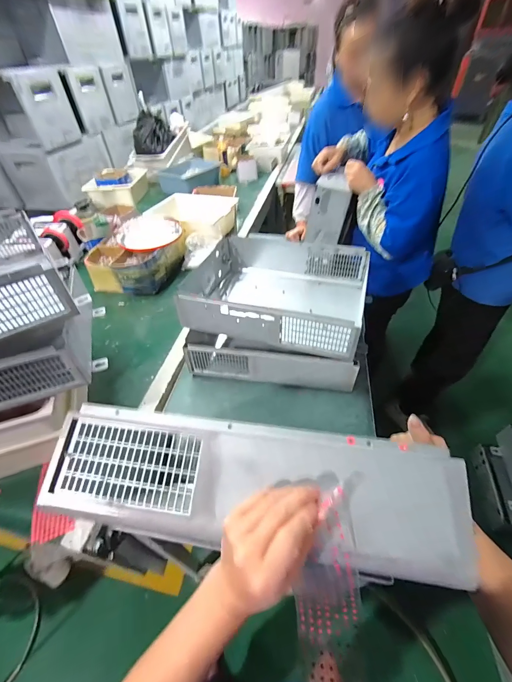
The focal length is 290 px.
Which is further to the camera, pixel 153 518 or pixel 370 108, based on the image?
pixel 370 108

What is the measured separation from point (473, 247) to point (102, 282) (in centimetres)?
126.3

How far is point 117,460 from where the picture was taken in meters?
0.314

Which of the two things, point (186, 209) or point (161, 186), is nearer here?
point (186, 209)

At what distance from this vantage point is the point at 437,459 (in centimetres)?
27.6

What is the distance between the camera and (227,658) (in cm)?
87.6

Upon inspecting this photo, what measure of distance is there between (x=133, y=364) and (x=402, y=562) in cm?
74.2

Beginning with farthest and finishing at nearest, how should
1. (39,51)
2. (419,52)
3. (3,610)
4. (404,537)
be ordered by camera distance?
(39,51)
(3,610)
(419,52)
(404,537)

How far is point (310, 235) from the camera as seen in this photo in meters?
0.942

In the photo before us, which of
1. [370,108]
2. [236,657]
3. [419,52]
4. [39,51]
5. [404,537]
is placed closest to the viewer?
[404,537]

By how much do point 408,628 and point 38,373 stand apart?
4.211ft

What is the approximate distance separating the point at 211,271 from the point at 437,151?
0.641m

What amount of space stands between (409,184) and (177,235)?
759 mm

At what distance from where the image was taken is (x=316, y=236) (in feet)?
3.041

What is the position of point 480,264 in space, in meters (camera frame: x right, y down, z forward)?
(0.746, -0.253, 0.964)

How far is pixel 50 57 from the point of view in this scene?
4.679 ft

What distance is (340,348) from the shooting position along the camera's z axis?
614 millimetres

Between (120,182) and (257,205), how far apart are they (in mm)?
764

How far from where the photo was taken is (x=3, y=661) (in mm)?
979

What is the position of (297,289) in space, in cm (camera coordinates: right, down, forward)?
(11.8, -14.7, 83.0)

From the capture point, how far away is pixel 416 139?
718 mm

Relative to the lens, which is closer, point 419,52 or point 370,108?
point 419,52

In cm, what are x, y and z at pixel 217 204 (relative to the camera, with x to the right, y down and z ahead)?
(-18.4, -64.9, 137.7)
